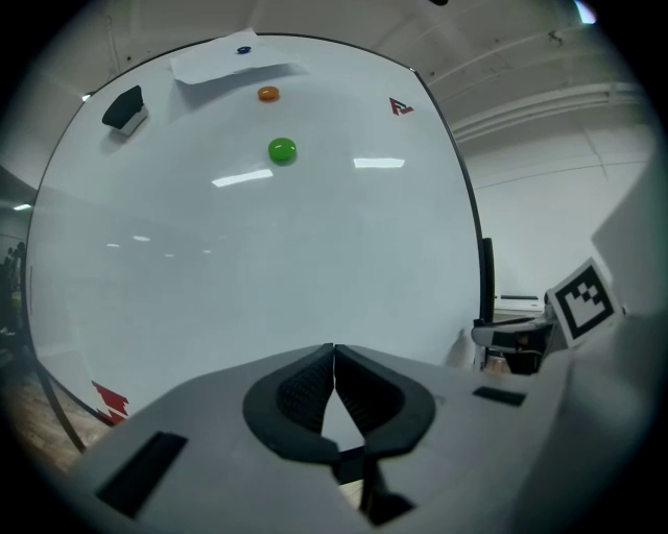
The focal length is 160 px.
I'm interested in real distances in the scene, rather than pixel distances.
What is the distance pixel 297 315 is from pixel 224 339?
3.05 inches

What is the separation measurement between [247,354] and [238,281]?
7.3 cm

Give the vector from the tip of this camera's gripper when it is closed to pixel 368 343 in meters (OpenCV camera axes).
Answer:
(0.032, 0.034, 0.056)

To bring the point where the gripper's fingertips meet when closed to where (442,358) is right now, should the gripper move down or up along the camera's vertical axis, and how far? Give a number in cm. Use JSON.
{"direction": "down", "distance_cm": 9.0}

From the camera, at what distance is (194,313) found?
0.121 meters

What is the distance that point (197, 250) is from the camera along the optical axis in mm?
125

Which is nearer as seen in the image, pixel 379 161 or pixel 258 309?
pixel 258 309

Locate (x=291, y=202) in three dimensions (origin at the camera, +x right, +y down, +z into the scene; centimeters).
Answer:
(-4.3, -6.6, 15.1)

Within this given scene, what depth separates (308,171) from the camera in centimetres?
15.7

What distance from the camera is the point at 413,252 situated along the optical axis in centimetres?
18.8

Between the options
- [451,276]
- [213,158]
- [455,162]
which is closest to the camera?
[213,158]

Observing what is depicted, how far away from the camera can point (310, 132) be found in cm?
16.0

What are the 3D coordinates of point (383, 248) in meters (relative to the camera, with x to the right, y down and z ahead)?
(0.058, -0.021, 0.176)

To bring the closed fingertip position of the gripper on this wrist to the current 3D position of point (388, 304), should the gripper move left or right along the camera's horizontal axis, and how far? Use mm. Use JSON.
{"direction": "right", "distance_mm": 56}

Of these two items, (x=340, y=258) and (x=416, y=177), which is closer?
(x=340, y=258)

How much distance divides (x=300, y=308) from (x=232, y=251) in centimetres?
8.5

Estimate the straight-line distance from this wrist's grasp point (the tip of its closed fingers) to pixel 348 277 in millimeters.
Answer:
68

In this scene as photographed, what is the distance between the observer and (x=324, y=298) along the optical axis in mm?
155

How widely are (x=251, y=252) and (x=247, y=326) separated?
0.234 feet

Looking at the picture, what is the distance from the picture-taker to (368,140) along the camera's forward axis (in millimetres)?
181

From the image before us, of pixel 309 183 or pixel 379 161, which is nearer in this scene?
pixel 309 183

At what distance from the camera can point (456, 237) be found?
216mm

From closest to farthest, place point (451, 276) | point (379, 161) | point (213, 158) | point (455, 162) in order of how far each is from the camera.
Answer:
1. point (213, 158)
2. point (379, 161)
3. point (451, 276)
4. point (455, 162)

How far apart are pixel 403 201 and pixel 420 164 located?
9.0 cm

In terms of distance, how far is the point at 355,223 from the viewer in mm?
168

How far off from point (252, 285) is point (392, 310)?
15.5cm

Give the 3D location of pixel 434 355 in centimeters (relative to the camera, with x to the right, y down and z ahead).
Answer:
(15.1, 13.2, 19.3)
